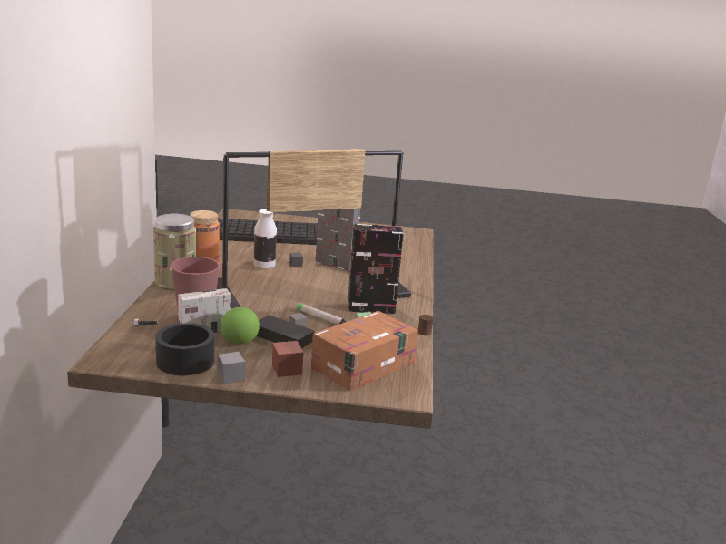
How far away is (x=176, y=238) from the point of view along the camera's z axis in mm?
1441

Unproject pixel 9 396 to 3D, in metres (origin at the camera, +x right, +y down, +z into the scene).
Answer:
(-0.652, 0.230, 1.371)

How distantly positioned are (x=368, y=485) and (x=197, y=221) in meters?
1.142

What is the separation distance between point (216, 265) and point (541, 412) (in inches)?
69.41

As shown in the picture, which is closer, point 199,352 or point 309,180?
point 199,352

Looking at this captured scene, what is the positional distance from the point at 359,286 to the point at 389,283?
58mm

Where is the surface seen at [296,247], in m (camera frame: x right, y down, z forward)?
(-0.159, -0.057, 1.773)

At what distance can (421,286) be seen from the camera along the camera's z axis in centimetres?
161.0

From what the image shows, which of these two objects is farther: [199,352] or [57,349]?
[57,349]

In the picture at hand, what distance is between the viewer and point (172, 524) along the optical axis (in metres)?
2.057

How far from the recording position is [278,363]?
118.9cm

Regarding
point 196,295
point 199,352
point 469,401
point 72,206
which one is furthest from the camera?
point 469,401

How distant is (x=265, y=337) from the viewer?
1317 mm

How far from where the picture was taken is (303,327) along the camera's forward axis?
52.13 inches

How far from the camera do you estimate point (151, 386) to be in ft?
3.816

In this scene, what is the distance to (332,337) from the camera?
120.1 centimetres

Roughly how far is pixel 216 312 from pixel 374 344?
306mm
